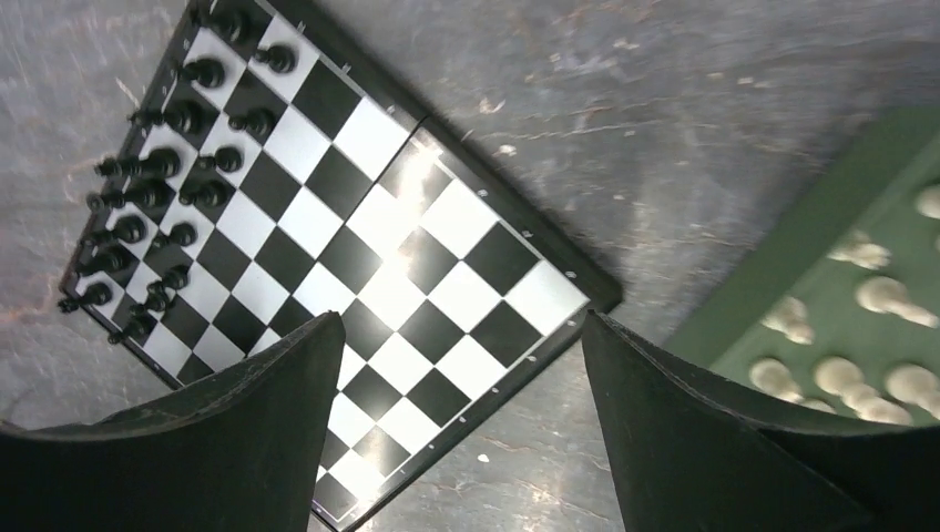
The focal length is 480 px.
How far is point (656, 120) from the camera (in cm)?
23.7
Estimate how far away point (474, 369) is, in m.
0.284
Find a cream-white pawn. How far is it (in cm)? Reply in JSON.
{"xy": [882, 298], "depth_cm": 23.3}
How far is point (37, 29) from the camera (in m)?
0.305
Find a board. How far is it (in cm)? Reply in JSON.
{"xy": [367, 226], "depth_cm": 27.3}
